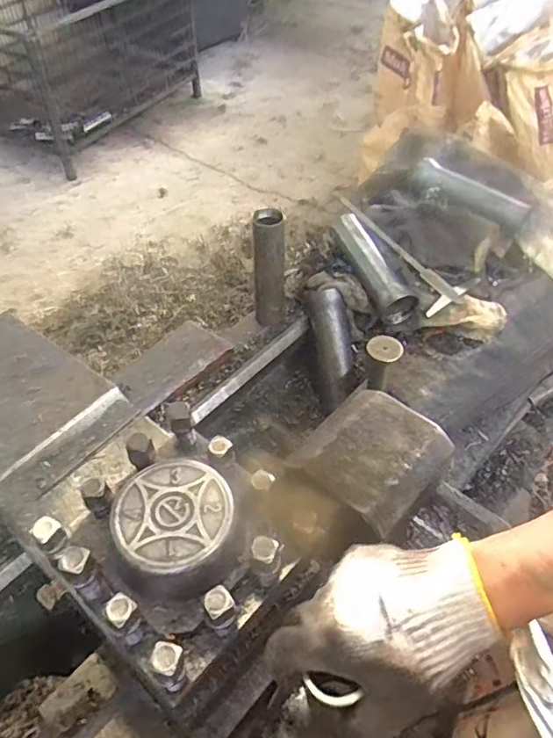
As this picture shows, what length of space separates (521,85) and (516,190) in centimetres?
102.4

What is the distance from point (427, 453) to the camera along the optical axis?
0.56m

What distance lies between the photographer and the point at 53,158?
249.3 centimetres

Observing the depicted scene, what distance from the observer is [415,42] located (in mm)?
1795

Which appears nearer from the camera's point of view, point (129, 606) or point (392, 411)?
point (129, 606)

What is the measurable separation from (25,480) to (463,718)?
97.0cm

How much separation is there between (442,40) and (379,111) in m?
0.30

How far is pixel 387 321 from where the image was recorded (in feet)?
2.65

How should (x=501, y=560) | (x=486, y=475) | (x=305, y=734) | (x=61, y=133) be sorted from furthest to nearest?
(x=61, y=133), (x=486, y=475), (x=305, y=734), (x=501, y=560)

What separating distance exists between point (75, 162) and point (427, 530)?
2428 millimetres

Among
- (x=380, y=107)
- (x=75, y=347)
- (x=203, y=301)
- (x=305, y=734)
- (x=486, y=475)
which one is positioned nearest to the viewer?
(x=305, y=734)

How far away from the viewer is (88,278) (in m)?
2.08

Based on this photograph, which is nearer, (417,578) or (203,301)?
(417,578)

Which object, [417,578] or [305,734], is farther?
[305,734]

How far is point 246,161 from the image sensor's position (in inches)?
102.18

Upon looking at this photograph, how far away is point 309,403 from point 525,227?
0.43 meters

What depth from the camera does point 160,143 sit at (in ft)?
8.85

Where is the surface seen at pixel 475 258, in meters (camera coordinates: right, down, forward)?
(0.273, -0.152, 0.774)

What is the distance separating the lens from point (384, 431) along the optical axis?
56.6 centimetres

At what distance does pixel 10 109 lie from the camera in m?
2.42

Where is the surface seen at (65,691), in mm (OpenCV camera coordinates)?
(-197, 302, 526)

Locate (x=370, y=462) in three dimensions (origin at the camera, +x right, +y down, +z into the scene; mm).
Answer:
(91, 90, 542)

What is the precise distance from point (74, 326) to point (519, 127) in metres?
1.56
